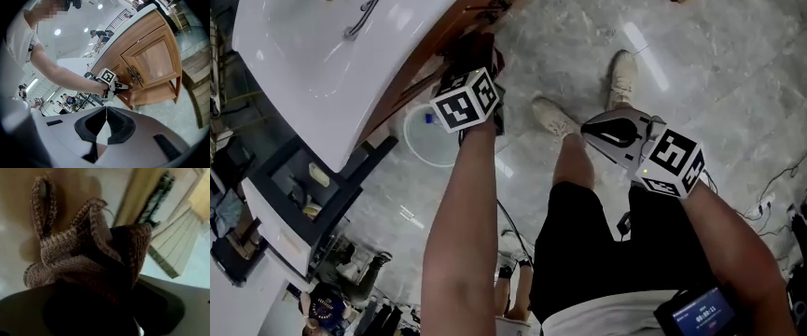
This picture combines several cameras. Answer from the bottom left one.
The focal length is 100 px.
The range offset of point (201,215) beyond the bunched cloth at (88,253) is 49 inches.
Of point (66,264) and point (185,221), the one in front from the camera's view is point (66,264).
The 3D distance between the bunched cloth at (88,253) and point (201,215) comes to 94 inches.
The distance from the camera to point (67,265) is 3 inches.
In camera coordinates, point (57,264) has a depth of 3 inches.
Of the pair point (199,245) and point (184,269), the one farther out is point (199,245).
